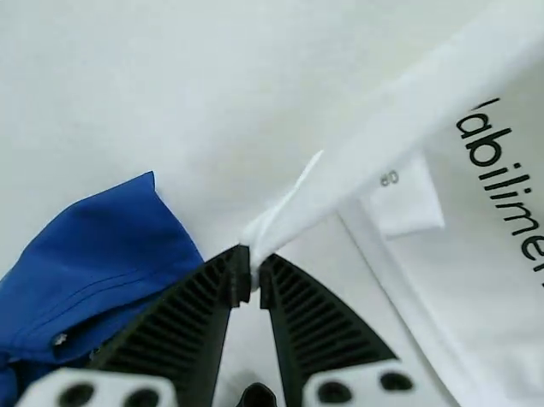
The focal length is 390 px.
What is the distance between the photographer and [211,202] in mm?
232

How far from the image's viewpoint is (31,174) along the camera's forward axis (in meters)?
0.27

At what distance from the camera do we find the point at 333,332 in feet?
0.30

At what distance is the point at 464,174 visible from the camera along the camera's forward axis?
19.7cm

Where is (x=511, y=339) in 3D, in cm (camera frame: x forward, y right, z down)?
(19.9, 12.3, 7.0)

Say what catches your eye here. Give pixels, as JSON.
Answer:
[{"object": "white shirt", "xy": [409, 143]}]

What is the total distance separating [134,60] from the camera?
0.779ft

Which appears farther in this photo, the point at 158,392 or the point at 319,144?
the point at 319,144

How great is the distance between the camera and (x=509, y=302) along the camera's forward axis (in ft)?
0.65

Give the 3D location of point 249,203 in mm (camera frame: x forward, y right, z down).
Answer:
(226, -13, 0)

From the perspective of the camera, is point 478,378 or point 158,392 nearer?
point 158,392

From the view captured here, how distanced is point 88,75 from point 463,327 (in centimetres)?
26.5

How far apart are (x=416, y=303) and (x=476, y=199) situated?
0.204 feet

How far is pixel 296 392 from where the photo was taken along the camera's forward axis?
0.252 feet

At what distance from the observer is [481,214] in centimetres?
19.6

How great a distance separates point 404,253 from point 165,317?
148 millimetres

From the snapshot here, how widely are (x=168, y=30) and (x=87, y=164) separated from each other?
99 mm
